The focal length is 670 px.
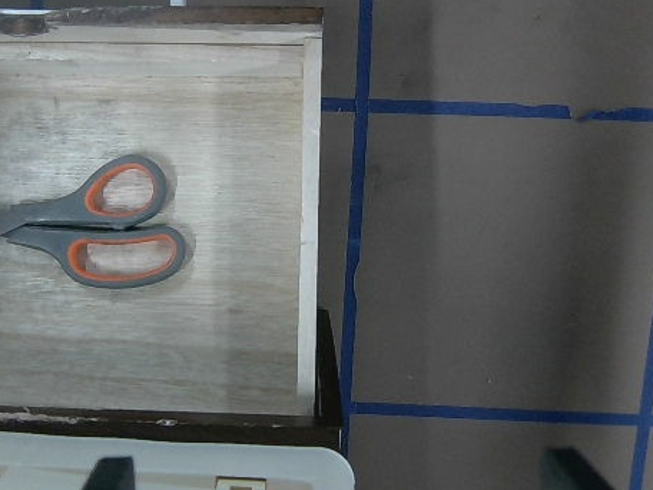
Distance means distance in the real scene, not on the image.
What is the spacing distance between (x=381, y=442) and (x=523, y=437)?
0.112 metres

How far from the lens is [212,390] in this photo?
1.297ft

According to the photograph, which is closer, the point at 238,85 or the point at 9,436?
the point at 9,436

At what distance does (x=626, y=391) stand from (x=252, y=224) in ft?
1.114

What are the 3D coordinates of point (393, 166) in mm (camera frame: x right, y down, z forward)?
(49, -58, 499)

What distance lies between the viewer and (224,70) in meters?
0.375

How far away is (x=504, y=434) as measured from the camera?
544 mm

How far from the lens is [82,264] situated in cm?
38.6

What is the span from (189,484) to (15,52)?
24.1 cm

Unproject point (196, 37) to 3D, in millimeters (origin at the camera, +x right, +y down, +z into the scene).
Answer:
(-67, -107, 339)

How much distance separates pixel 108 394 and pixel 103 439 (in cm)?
9.3

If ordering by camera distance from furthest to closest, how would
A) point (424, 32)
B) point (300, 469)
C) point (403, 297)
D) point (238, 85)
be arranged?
point (403, 297) > point (424, 32) > point (238, 85) > point (300, 469)

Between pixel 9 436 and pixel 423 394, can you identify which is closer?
pixel 9 436

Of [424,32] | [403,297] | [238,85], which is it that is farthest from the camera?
[403,297]

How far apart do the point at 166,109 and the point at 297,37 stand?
0.316ft

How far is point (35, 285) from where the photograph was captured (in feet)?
1.275

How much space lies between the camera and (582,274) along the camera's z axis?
0.520 m

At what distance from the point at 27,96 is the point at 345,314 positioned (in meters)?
0.276

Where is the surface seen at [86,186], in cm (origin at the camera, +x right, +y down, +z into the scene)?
(-14.0, -3.4, 38.0)

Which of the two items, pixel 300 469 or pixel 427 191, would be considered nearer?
pixel 300 469

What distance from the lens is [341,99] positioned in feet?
1.602

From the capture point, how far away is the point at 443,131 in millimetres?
495

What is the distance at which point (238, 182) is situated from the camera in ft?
1.275
